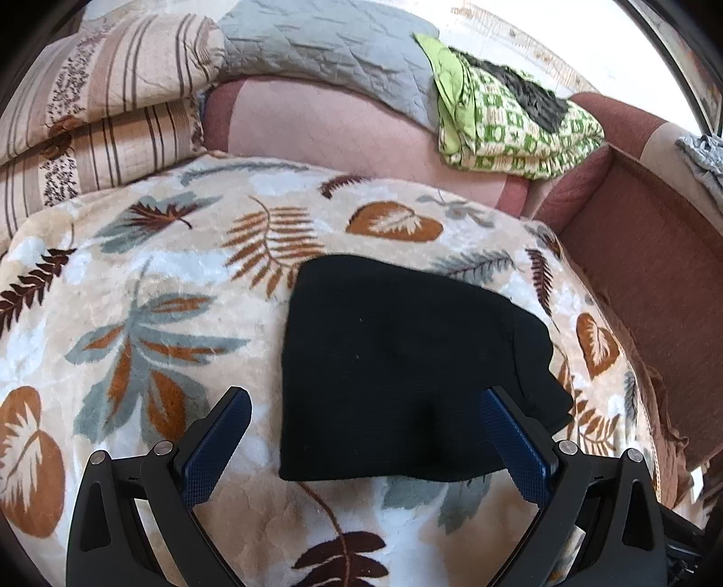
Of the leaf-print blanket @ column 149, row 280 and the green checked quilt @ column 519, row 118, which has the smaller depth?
leaf-print blanket
